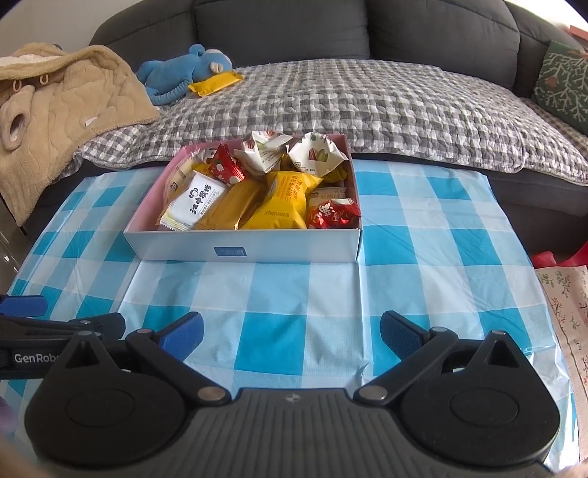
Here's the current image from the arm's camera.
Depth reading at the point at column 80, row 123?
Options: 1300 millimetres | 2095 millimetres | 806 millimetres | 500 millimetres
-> 500 millimetres
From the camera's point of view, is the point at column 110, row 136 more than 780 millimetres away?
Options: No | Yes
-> No
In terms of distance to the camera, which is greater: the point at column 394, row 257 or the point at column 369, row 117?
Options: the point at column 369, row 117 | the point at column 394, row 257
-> the point at column 369, row 117
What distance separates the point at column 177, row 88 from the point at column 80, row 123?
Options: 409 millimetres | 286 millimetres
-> 286 millimetres
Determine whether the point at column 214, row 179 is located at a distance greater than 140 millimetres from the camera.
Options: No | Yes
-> Yes
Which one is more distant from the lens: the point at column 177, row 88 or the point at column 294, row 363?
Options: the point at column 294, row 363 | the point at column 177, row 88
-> the point at column 177, row 88
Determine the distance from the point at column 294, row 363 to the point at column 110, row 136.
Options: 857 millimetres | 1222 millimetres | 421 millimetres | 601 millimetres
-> 601 millimetres
